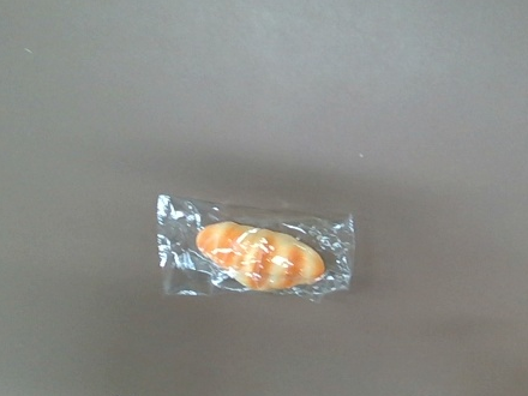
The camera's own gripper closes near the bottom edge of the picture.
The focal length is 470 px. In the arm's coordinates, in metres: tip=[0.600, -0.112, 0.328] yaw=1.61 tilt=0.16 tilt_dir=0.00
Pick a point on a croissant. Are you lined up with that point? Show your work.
Croissant: pixel (263, 258)
Going straight down, the gripper lands at: (293, 182)
Error right in the picture ≈ -0.030 m
Error up in the picture ≈ -0.068 m
Picture right, in the arm's axes = (cos(yaw), sin(yaw)) = (cos(1.61), sin(1.61)) = (-0.039, 0.999)
Picture up, in the arm's axes = (-sin(yaw), cos(yaw)) = (-0.999, -0.039)
Move = error right * picture right + error up * picture up = -0.030 * (-0.039, 0.999) + (-0.068) * (-0.999, -0.039) = (0.069, -0.027) m
New position = tip + move = (0.600, -0.112) + (0.069, -0.027) = (0.669, -0.139) m
Length of the move = sqrt(0.069^2 + (-0.027)^2) = 0.074 m
Lined up (within 0.02 m)? 0.074 >= 0.02, so no
